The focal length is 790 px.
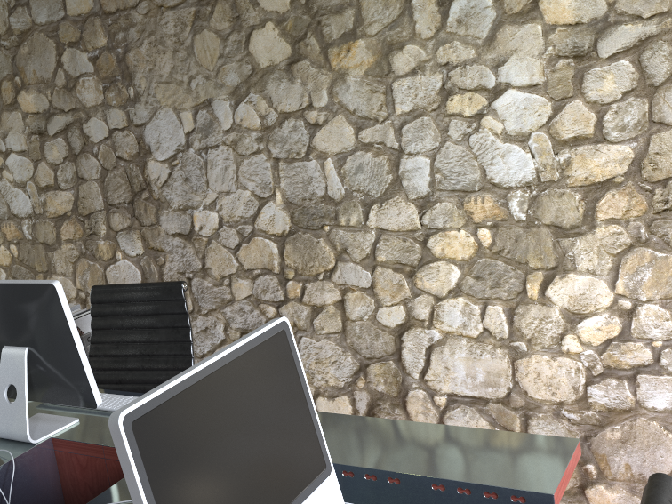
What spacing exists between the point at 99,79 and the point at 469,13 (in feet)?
5.66

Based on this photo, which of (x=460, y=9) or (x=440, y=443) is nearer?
(x=440, y=443)

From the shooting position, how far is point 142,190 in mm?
3492

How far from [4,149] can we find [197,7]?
1.42m

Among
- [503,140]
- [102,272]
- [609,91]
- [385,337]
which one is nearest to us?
[609,91]

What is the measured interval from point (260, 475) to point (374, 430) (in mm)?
772

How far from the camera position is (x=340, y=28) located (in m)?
2.85

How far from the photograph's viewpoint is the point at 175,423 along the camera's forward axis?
1251 millimetres

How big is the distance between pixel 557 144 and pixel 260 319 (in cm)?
144

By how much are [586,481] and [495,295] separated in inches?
28.1

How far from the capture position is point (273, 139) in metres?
3.10

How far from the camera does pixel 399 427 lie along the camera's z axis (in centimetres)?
214

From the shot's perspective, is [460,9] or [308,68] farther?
[308,68]

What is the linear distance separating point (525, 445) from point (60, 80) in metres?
2.68

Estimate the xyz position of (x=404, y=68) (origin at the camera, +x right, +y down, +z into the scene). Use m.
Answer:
(0.24, -0.65, 2.77)

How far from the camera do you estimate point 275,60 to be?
119 inches

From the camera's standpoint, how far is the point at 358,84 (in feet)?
9.42

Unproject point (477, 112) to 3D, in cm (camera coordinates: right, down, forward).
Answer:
(48, -48, 269)

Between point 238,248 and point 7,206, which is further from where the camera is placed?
point 7,206

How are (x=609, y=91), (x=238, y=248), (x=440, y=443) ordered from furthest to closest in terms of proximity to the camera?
(x=238, y=248) > (x=609, y=91) > (x=440, y=443)

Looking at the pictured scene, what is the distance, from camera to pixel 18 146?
3806mm

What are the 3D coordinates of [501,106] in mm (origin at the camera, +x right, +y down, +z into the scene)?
(553, -488, 2643)

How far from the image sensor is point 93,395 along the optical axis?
7.64 feet
